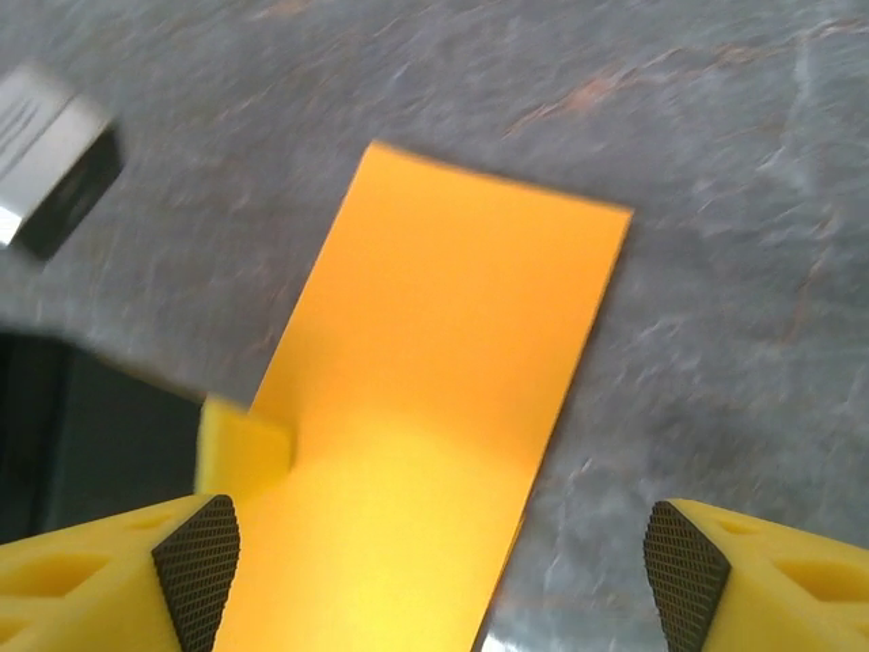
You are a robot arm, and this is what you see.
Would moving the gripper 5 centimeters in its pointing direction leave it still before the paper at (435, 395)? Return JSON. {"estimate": true}
